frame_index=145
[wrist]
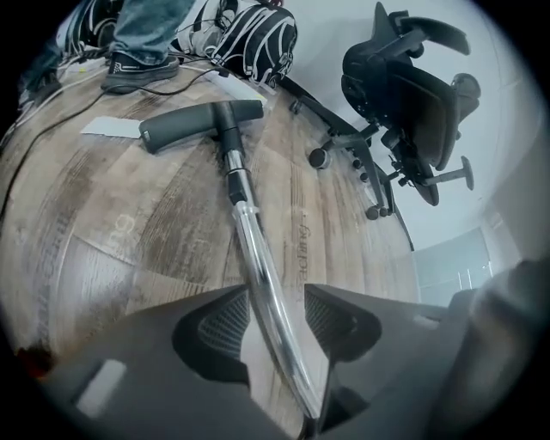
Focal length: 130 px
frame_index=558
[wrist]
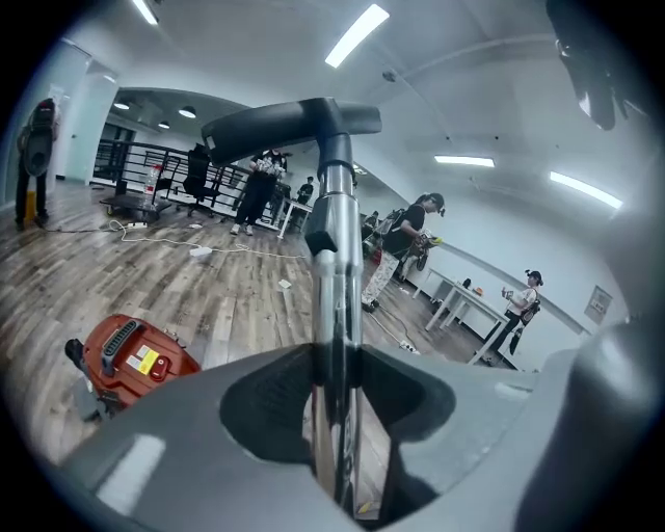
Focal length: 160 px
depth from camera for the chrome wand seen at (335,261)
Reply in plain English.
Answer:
From the viewpoint of this photo, the chrome wand seen at (335,261) is 9.5 cm away.
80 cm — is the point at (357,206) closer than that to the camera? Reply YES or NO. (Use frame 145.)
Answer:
YES.
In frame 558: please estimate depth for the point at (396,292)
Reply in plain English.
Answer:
Seen from the camera, the point at (396,292) lies at a depth of 280.7 cm.
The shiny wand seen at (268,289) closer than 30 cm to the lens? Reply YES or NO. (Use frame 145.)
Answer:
YES.
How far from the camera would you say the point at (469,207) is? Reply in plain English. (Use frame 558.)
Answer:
The point at (469,207) lies at roughly 274.1 cm from the camera.
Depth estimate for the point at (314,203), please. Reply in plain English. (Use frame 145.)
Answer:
The range from the camera to the point at (314,203) is 31.8 cm.
